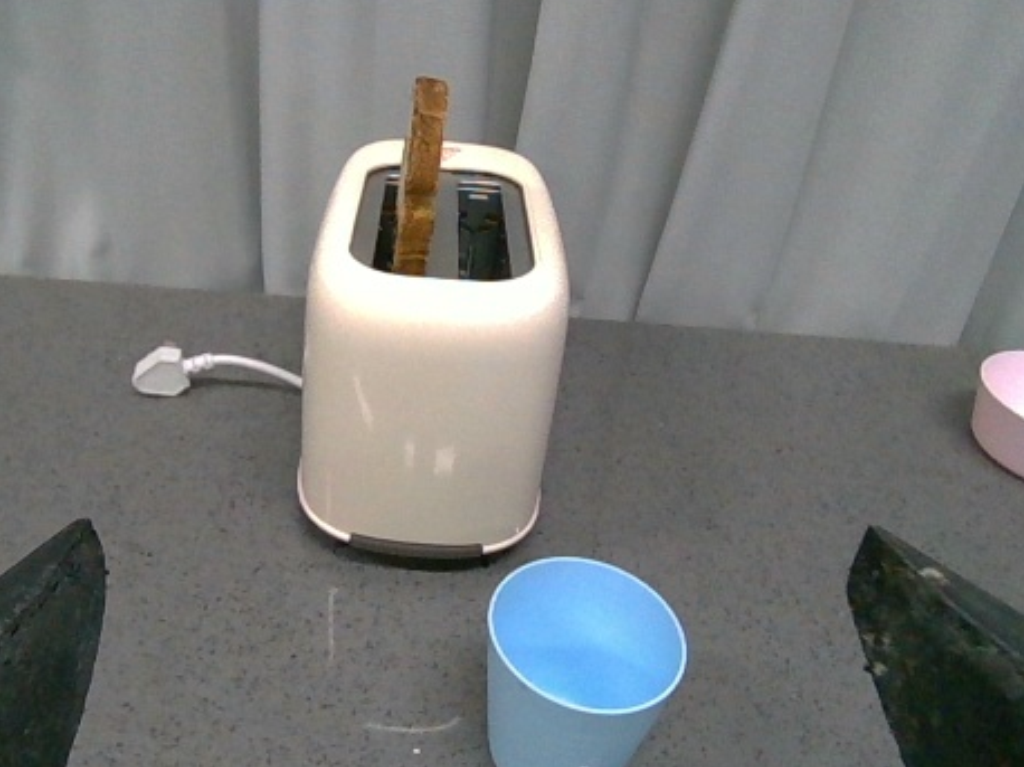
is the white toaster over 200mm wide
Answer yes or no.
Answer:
no
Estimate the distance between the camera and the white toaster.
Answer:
416mm
